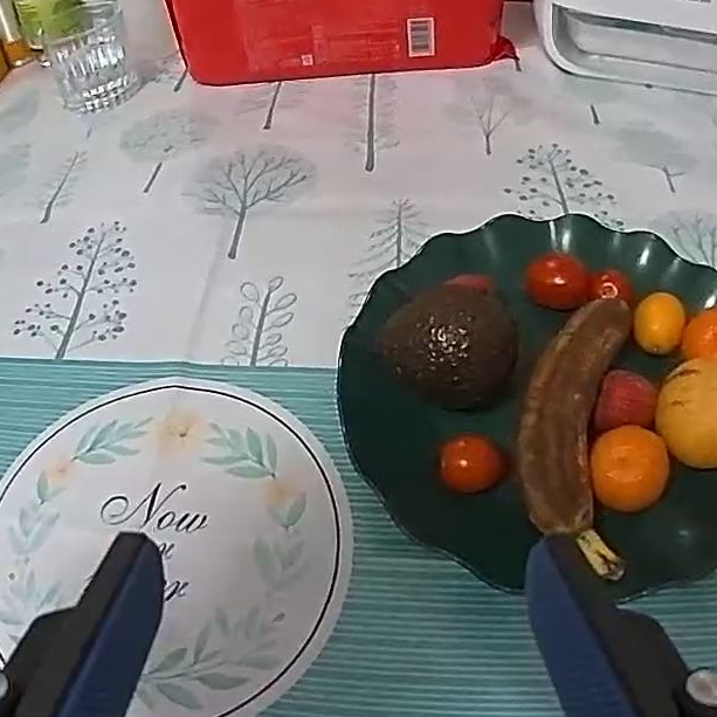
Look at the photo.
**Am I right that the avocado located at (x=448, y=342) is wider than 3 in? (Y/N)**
N

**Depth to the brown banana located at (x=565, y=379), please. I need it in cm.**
32.7 cm

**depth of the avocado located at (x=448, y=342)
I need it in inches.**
13.1 in

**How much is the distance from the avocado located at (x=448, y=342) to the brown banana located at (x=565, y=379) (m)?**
0.059 m

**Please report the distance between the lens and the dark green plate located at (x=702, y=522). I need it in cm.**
29.3 cm

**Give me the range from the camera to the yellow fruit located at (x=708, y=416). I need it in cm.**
29.8 cm

